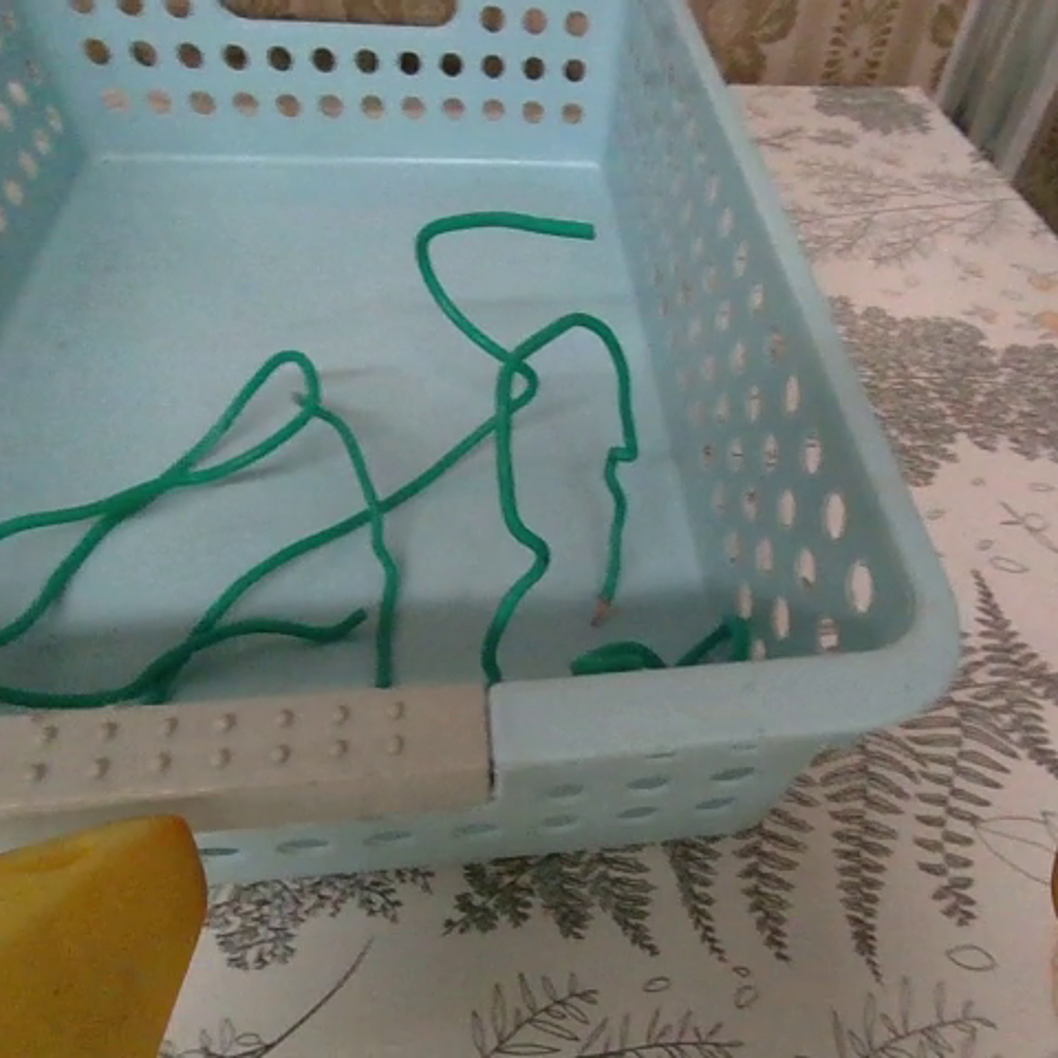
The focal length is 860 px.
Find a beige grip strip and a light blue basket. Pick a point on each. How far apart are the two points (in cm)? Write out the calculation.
Beige grip strip: pixel (197, 752), depth ≈ 9.6 cm
Light blue basket: pixel (790, 422), depth ≈ 16.2 cm
Difference in the image plane ≈ 9.1 cm
Depth difference = 16.2 - 9.6 = 6.6 cm
Distance = √(difference in the image plane² + depth difference²) = √(9.1² + 6.6²) = 11.2 cm
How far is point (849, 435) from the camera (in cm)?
14.1
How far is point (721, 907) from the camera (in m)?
0.17
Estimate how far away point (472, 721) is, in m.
0.10
